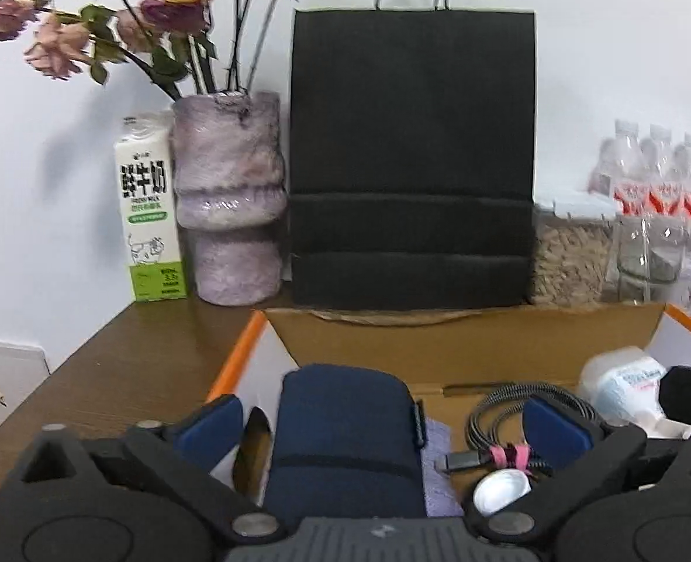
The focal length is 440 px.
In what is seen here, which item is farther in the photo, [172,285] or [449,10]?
[172,285]

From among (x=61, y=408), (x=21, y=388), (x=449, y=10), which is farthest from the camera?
(x=21, y=388)

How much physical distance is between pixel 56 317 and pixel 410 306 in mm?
650

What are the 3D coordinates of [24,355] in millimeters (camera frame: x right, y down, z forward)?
(-675, 149, 722)

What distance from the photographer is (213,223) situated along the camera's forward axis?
1.471 feet

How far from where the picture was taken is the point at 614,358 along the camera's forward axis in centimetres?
26.2

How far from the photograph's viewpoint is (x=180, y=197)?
46.3 centimetres

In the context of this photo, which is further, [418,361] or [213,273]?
[213,273]

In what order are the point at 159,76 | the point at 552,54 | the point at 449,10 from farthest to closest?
the point at 552,54, the point at 159,76, the point at 449,10

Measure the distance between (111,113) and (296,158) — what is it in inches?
13.57

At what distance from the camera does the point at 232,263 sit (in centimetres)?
48.2

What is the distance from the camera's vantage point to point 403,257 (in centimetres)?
45.4

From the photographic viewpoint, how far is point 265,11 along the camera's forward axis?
47.6 cm

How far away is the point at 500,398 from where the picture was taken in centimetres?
29.5

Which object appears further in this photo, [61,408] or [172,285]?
[172,285]

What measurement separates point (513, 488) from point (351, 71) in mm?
390

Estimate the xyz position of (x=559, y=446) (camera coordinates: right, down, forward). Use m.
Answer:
(0.059, 0.046, 0.105)

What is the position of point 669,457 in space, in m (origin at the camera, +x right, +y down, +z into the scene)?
(0.070, 0.039, 0.070)

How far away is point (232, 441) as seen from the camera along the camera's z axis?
5.23 inches

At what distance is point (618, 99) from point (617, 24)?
108 mm

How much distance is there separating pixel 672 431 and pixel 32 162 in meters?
0.880

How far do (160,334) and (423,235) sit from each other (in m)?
0.299

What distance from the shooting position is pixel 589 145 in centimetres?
49.3
